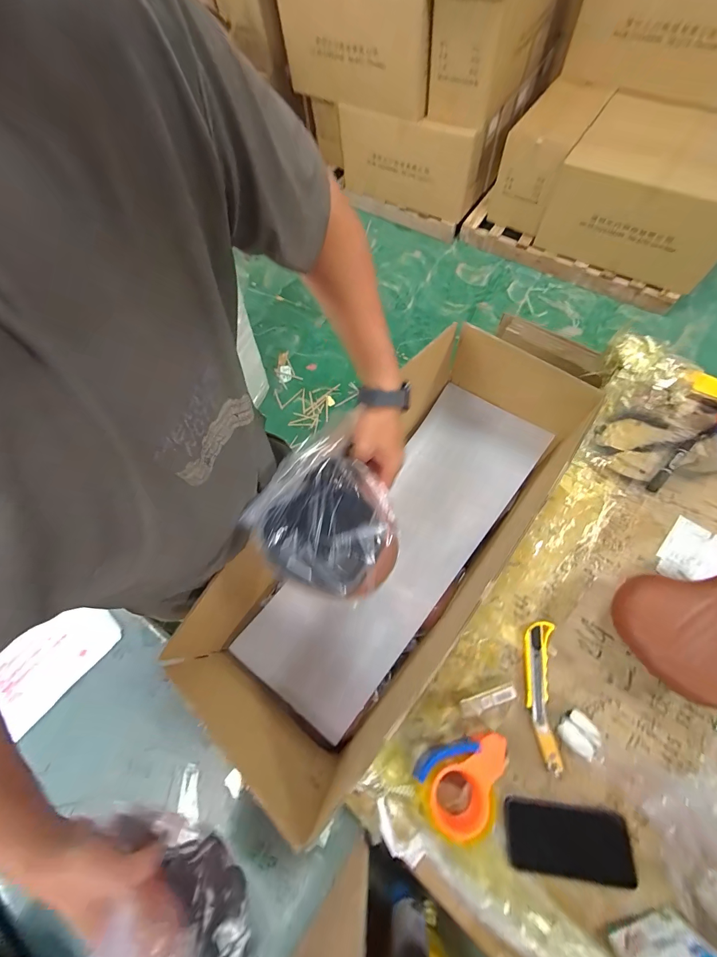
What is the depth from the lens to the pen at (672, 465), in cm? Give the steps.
Edges: (691, 437), (648, 492)
Actual size across the view ≈ 14.0 cm
Apparent size = √((691 − 648)² + (492 − 437)²) = 70 px
Focal length ≈ 350 px
Depth = focal length × actual size / apparent size = 350 × 14.0 / 70 = 70.0 cm
